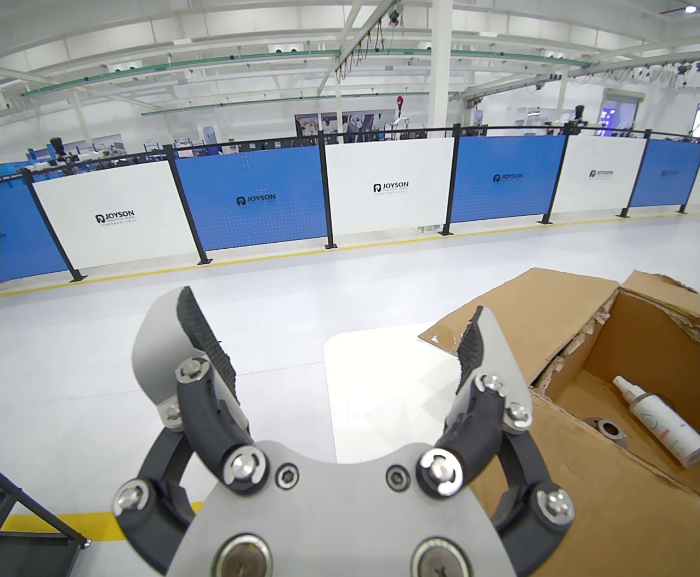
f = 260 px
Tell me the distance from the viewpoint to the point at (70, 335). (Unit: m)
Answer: 1.71 m
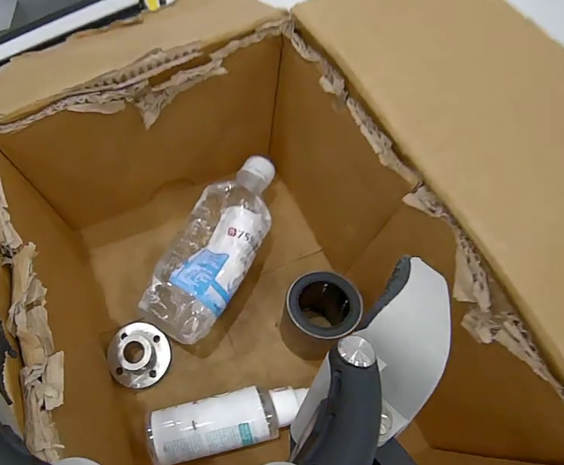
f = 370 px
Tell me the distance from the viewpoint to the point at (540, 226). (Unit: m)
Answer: 0.21 m
